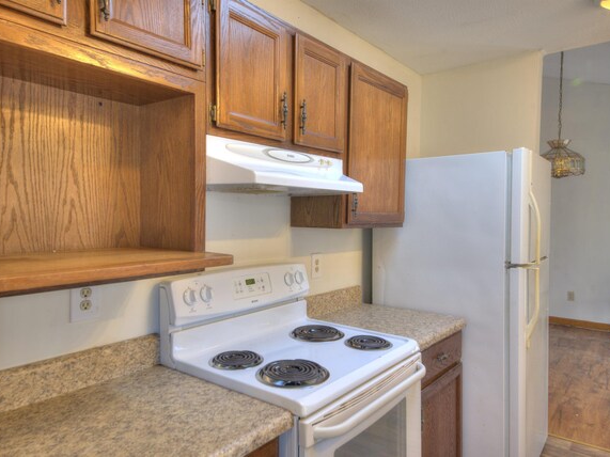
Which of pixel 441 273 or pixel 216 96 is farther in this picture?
pixel 441 273

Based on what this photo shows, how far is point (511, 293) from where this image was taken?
1963mm

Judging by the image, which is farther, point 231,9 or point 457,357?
point 457,357

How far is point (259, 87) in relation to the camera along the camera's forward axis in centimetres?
140

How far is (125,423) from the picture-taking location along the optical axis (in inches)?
40.4

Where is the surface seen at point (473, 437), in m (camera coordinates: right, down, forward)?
(0.81, 1.00, 2.05)

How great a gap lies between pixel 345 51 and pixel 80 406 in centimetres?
192

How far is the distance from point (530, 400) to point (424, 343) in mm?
841

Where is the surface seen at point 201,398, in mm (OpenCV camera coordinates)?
(-282, 464, 1162)

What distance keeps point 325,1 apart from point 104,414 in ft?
5.85

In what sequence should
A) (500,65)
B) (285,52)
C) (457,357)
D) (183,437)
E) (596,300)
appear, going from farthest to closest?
(596,300) > (500,65) > (457,357) > (285,52) > (183,437)

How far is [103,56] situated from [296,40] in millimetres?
767

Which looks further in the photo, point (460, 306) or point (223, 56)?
point (460, 306)

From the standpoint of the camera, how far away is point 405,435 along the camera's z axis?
151 centimetres

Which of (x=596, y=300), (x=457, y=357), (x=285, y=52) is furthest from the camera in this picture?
(x=596, y=300)

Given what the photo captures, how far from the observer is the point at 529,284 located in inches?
81.0

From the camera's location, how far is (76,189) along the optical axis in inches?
48.2

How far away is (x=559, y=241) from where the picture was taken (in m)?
5.17

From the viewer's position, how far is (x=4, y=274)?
75cm

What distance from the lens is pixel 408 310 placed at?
2.23 m

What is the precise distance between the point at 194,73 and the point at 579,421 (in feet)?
10.5

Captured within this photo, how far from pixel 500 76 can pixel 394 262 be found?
1299 mm

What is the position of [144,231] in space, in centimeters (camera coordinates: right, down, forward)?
(-51, 1, 135)
